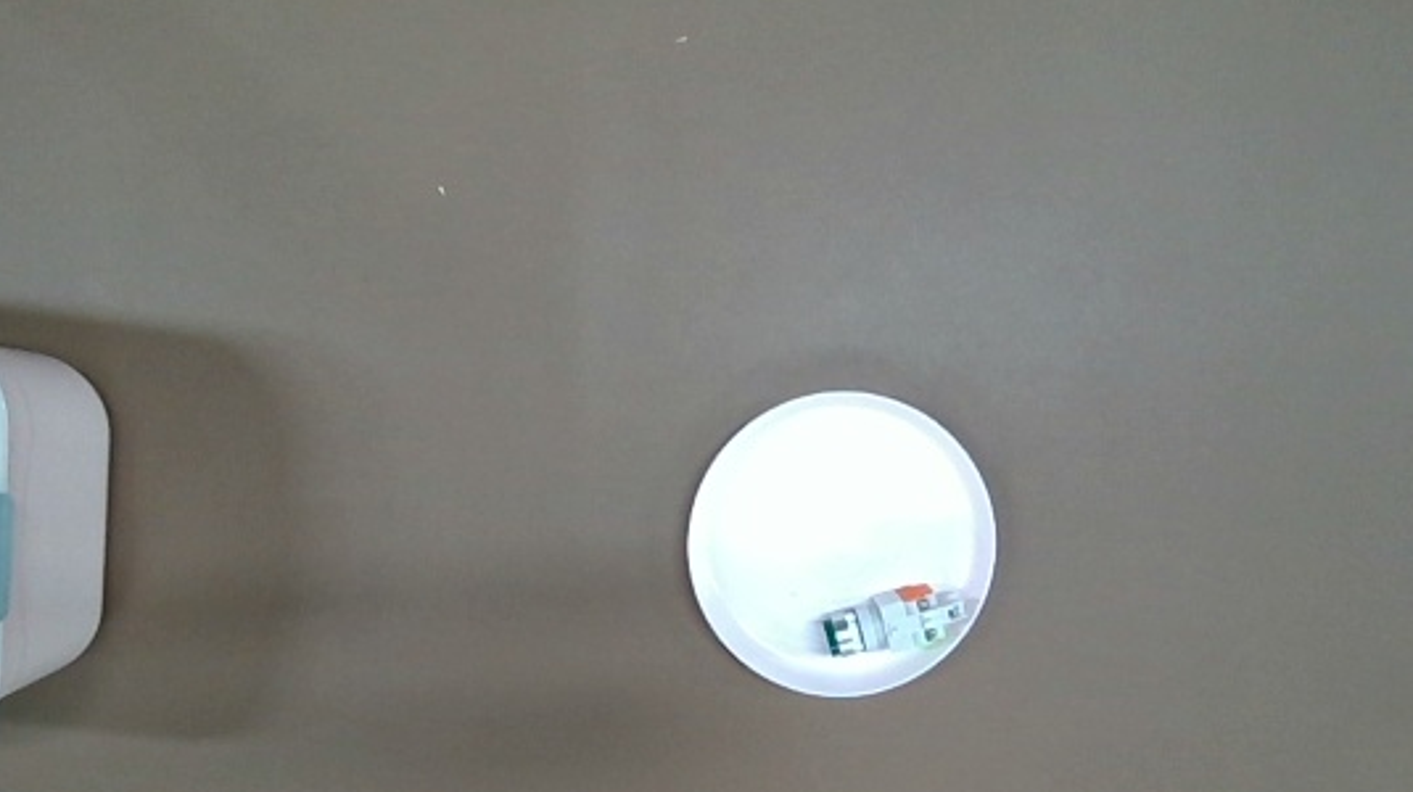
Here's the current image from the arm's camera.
The plate at (841, 497) has a width of 187mm.
